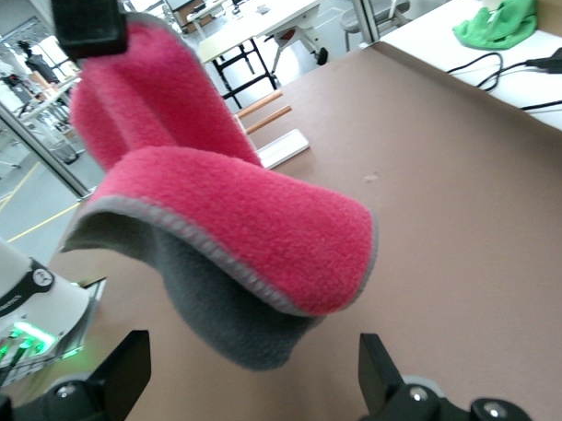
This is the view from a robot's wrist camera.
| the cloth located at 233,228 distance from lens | 12 cm. |
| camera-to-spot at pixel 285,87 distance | 120 cm. |
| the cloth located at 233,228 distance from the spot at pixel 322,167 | 66 cm. |
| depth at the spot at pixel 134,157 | 12 cm. |
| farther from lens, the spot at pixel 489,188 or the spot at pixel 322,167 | The spot at pixel 322,167. |
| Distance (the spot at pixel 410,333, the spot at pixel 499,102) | 49 cm. |
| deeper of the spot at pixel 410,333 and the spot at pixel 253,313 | The spot at pixel 410,333. |
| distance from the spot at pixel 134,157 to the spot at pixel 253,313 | 7 cm. |
